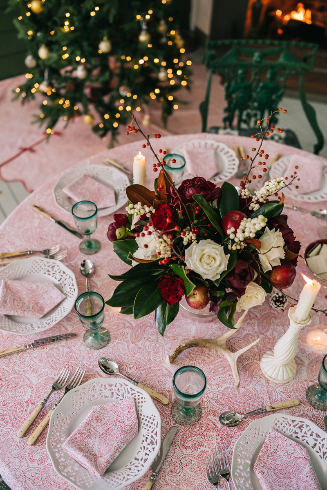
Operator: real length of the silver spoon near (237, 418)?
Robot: 16.8 centimetres.
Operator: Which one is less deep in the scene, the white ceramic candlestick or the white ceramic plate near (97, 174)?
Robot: The white ceramic candlestick.
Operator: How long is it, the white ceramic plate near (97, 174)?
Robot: 22.4 centimetres.
